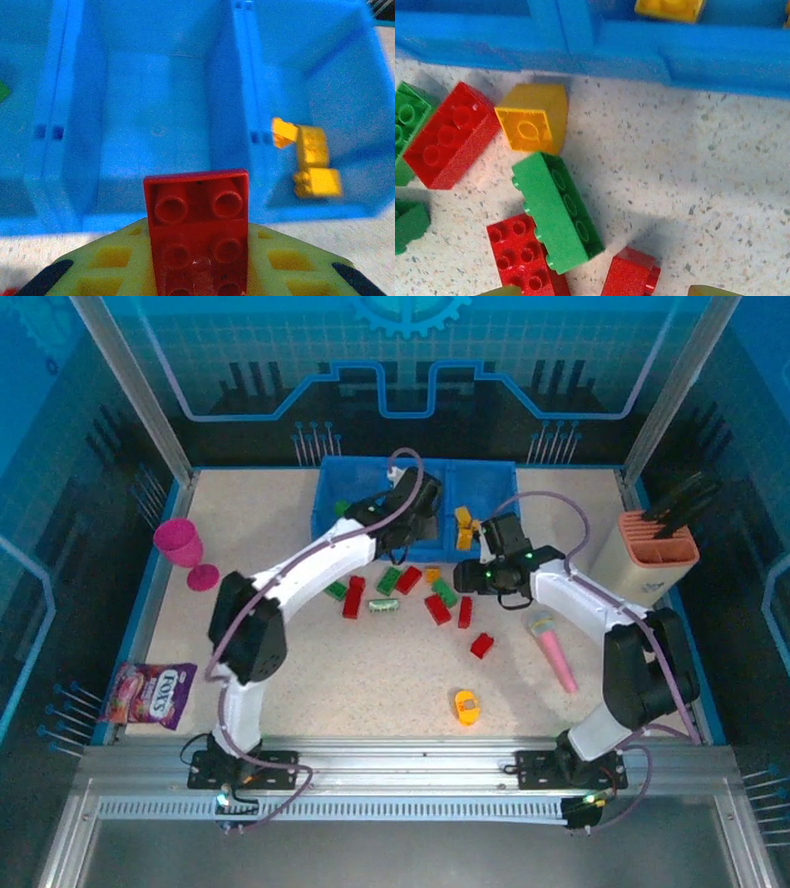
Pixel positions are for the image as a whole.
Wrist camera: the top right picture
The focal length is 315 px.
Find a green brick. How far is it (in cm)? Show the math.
Location: (557, 210)
Edge pixels: (529, 156), (580, 264)
Apparent size = √((580 − 529)² + (264 − 156)²) = 119 px
Real size ≈ 6.2 cm
Depth = focal length × real size / apparent size = 315 × 6.2 / 119 = 16.4 cm
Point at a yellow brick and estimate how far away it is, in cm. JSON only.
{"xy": [533, 118], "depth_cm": 18.1}
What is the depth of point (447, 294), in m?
0.215
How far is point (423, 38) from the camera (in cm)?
16.2
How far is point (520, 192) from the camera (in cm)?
20.3
